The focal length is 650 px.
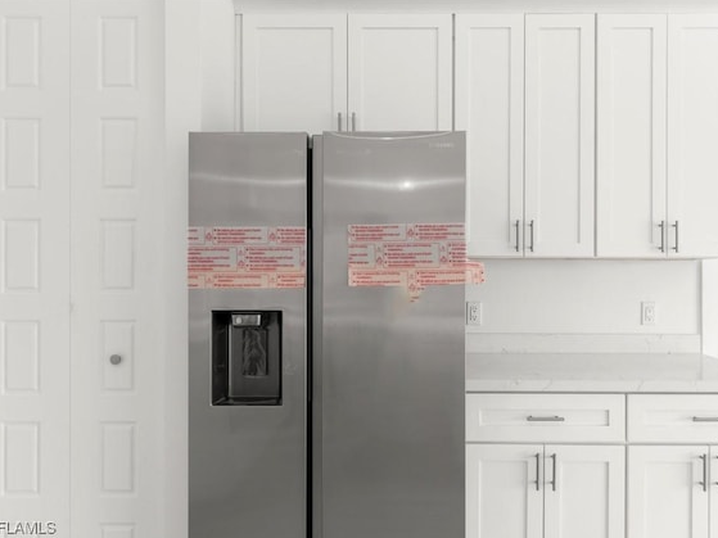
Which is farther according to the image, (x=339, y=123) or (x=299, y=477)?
(x=339, y=123)

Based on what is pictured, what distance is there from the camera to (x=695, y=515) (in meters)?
2.37

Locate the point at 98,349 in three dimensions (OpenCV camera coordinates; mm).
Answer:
(-1054, 327, 2682)

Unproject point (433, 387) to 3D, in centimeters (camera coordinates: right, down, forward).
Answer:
(25, 40, 220)

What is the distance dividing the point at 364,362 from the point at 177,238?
0.87 m

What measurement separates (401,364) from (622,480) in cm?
97

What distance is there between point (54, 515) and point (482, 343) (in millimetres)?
1942

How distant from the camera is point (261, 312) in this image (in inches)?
88.1

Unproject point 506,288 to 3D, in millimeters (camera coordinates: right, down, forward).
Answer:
(688, 90, 3032)

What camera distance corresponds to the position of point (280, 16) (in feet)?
9.03

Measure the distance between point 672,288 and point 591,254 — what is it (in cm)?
59

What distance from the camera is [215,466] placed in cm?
223

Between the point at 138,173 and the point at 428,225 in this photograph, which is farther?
the point at 138,173

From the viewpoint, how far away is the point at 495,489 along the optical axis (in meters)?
2.42

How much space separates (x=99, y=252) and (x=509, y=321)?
5.93 ft

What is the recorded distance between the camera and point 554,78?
271cm

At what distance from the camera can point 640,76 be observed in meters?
2.69

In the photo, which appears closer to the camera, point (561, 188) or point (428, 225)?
point (428, 225)

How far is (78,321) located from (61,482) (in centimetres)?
65

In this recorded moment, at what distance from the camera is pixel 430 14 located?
274 centimetres

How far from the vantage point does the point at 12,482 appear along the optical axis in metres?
2.69
